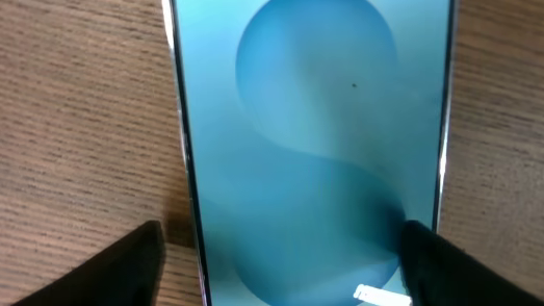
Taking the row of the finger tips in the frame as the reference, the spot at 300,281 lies below it.
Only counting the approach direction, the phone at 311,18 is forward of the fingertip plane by 1.2 centimeters.
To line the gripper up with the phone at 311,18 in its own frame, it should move 0.7 centimeters right and 5.8 centimeters up.
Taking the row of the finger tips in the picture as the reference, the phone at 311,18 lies above it.
